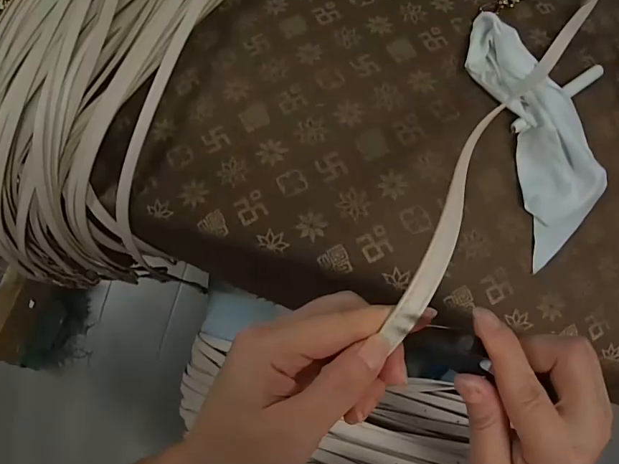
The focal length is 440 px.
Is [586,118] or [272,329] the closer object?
[272,329]

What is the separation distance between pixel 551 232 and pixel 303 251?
0.614ft

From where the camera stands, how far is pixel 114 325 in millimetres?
1059

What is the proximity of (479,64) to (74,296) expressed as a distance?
3.615ft

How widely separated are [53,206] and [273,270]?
0.203 m

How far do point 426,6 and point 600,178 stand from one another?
0.682ft

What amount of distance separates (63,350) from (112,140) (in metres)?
0.985

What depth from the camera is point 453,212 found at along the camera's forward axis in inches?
7.98

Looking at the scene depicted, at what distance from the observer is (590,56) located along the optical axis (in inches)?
12.92

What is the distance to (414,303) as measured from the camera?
18.3 centimetres

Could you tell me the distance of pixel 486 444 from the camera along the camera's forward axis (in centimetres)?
16.9

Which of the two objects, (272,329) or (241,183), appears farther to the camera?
(241,183)

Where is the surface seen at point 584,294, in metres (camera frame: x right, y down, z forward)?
(0.211, 0.041, 0.288)

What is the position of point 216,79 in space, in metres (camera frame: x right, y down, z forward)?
(-0.078, -0.131, 0.353)

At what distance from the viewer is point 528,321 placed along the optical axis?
11.37 inches

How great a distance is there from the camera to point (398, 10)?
1.154ft

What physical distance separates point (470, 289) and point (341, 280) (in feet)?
0.307

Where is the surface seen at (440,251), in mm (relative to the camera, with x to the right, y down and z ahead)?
(58, 8, 189)

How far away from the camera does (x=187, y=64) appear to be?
35.9cm

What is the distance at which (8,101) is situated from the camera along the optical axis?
0.308m
